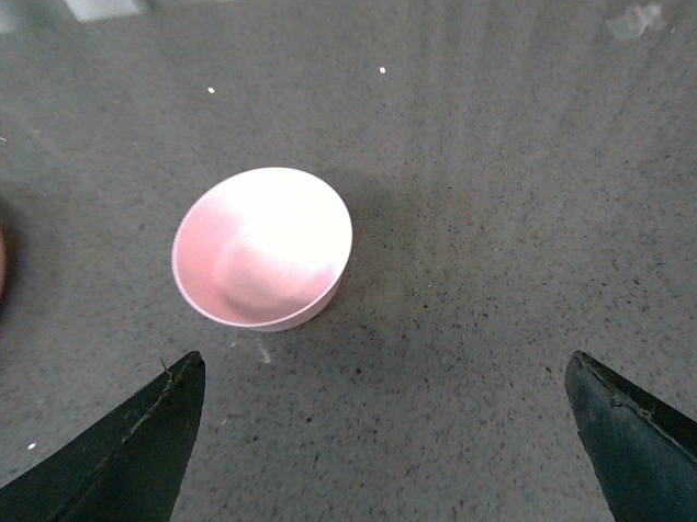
So how far away from us is the surface at column 660, row 415 in this picture?
A) 40mm
B) 76mm
-> B)
Ranking the surface at column 610, row 450 and the surface at column 413, row 32 by distance from the camera, which comes out farther?
A) the surface at column 610, row 450
B) the surface at column 413, row 32
-> B)
Of the two, the surface at column 679, row 404 and the surface at column 654, row 136, which is closest to the camera?
A) the surface at column 654, row 136
B) the surface at column 679, row 404
-> B)
